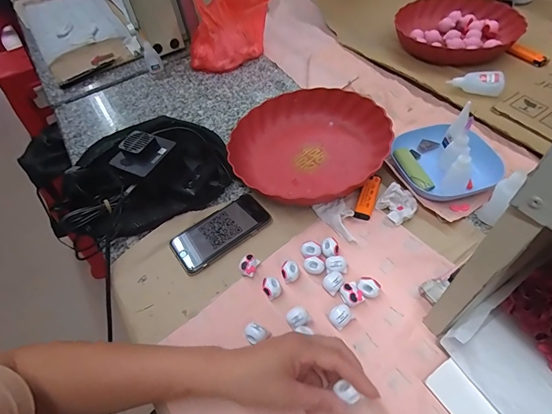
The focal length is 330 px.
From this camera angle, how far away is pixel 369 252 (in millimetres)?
423

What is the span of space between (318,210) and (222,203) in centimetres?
14.4

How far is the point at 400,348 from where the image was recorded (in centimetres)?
35.3

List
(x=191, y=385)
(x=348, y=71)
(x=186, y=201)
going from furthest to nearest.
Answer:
(x=348, y=71) > (x=186, y=201) > (x=191, y=385)

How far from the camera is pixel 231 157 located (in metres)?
0.504

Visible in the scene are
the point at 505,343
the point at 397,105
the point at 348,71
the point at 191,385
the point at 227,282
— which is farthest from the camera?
the point at 348,71

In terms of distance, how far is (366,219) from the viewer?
0.457 m

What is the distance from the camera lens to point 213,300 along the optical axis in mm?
407

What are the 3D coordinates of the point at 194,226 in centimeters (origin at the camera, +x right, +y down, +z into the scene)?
(-11.8, 2.7, 47.2)

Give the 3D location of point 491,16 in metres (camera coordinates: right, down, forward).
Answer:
(0.485, -0.429, 0.744)

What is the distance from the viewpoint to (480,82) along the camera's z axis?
59.1 cm

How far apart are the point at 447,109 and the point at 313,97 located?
240 mm

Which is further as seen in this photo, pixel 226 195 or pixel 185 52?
pixel 185 52

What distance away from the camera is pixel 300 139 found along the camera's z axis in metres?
0.572

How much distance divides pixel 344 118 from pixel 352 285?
1.031ft

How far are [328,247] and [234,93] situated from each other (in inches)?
16.86

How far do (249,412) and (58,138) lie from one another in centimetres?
102.1

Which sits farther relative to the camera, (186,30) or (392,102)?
(186,30)

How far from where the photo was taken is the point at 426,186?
0.471 metres

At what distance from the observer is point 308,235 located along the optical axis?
17.60 inches

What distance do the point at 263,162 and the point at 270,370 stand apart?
0.328m

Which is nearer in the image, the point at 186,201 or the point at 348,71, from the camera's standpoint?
the point at 186,201

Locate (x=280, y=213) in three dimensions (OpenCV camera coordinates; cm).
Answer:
(0.6, 1.0, 47.7)
